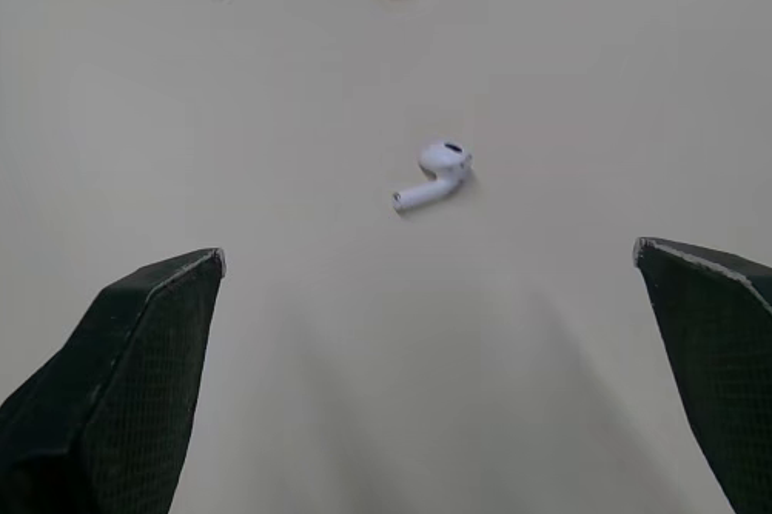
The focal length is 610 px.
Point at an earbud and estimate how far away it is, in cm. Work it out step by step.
Location: (446, 162)
Endpoints: (416, 207), (456, 147)
Size in pixels = sqrt((456 - 416)**2 + (207 - 147)**2) = 72 px
True size ~ 2.2 cm
Distance = focal length * true size / size in pixels = 610 * 2.2 / 72 = 18.6 cm
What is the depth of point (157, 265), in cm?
9.2
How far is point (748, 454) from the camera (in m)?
0.07
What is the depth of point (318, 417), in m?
0.15
